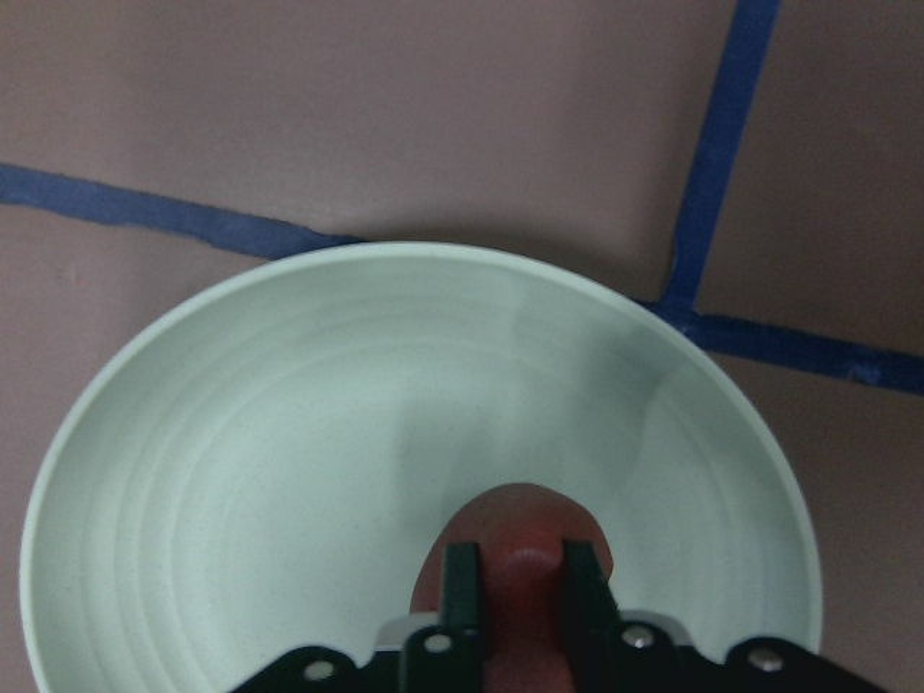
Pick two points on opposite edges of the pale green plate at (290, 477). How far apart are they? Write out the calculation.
True span ≈ 17.5 cm
Edge pixels: (35, 485), (773, 436)
Apparent span = √((773 − 35)² + (485 − 436)²) = 740 px
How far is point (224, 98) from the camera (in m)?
0.163
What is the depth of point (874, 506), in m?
0.183
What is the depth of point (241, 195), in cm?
16.9
